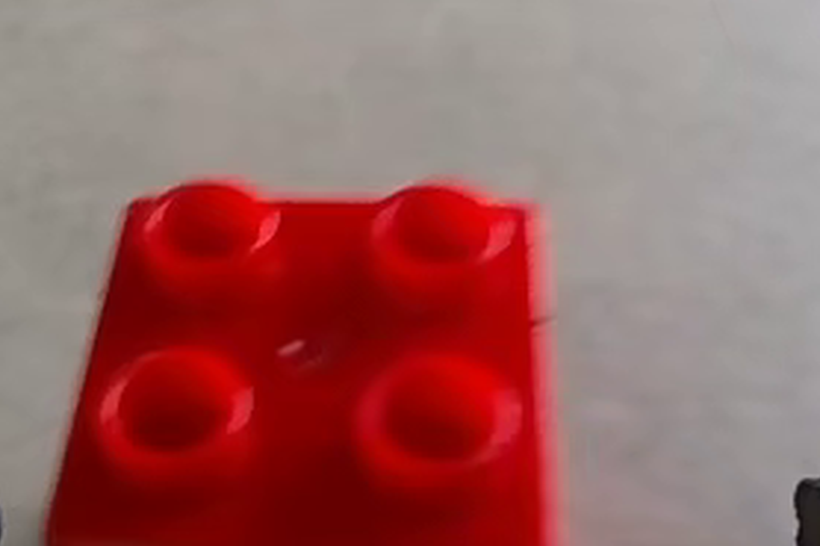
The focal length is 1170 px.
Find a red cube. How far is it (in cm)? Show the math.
Position in the image: (299, 520)
Edge pixels: (63, 466), (546, 491)
Apparent span = √((546 - 63)² + (491 - 466)²) = 484 px
Physical span ≈ 3.1 cm
Distance from the camera = focal length · physical span / apparent span = 1170 · 3.1 / 484 = 7.5 cm
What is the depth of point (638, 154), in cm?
14.4
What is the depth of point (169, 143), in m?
0.150
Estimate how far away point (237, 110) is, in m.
0.152
